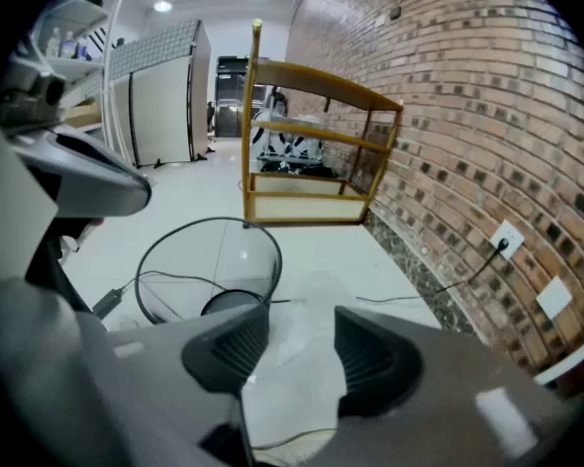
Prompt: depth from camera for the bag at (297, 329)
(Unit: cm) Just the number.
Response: 37.2

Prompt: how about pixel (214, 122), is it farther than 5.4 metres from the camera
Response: Nope.

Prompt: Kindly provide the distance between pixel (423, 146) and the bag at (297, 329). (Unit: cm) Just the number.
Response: 83.5

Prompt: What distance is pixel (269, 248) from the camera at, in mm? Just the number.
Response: 267

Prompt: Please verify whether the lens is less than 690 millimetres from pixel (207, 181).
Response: Nope.

